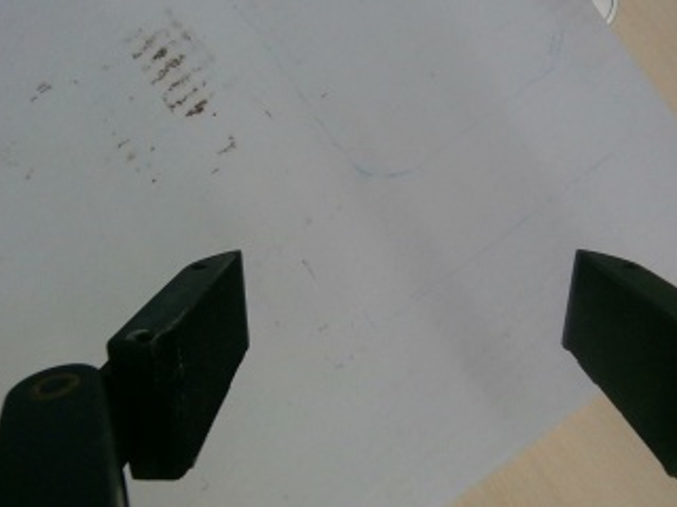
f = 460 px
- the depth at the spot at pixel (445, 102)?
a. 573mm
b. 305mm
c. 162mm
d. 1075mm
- b
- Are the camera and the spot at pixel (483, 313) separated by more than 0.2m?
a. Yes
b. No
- a
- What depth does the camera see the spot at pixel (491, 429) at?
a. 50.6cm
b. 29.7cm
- b
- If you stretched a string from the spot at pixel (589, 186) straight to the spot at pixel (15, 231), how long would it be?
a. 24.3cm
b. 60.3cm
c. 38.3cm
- c
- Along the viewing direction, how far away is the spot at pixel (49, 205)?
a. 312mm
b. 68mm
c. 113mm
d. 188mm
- a
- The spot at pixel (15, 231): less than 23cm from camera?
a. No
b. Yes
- a
